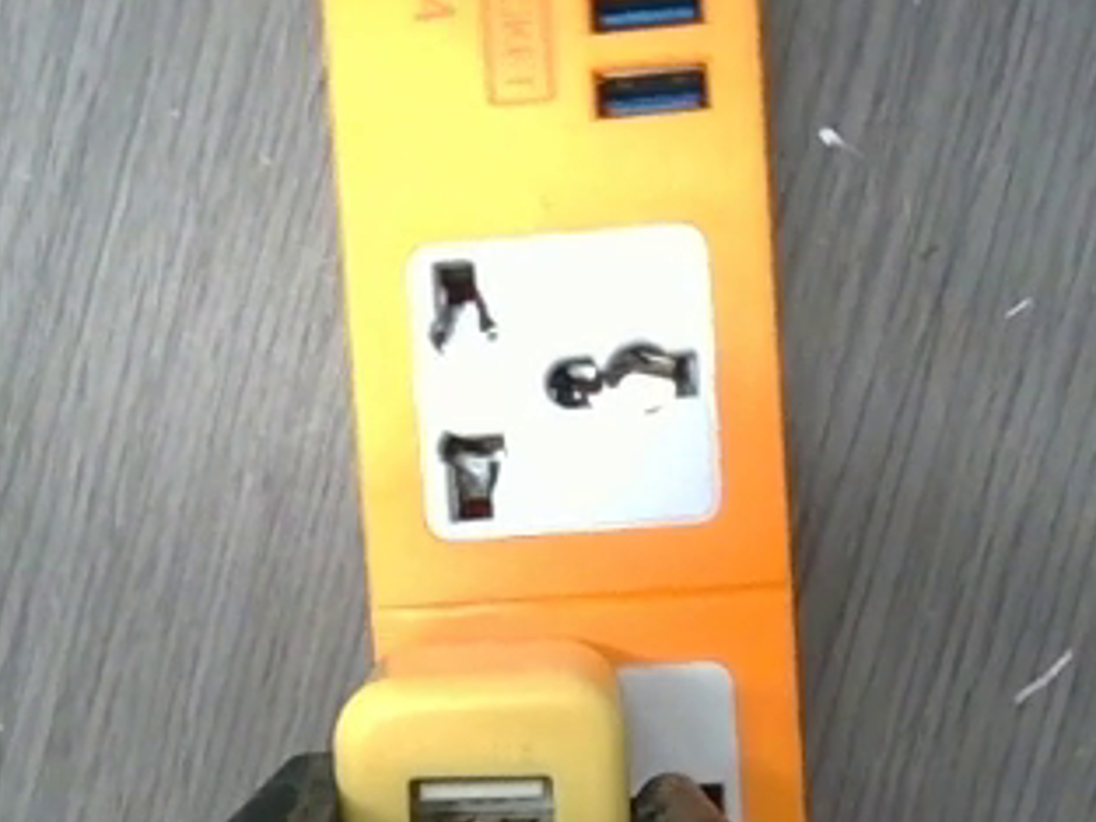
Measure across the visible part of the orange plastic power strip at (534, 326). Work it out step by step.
Physical size ≈ 4.8 cm
Edge pixels: (351, 337), (774, 312)
Apparent size = sqrt((774 - 351)^2 + (337 - 312)^2) = 424 px
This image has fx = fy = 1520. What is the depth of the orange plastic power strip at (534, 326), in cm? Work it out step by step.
Depth = focal length * physical size / apparent size = 1520 * 4.8 / 424 = 17.2 cm
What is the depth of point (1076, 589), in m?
0.200
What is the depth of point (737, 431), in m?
0.171
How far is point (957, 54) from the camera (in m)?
0.195
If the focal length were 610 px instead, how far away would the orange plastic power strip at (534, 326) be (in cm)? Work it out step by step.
Depth = focal length * physical size / apparent size = 610 * 4.8 / 424 = 6.9 cm
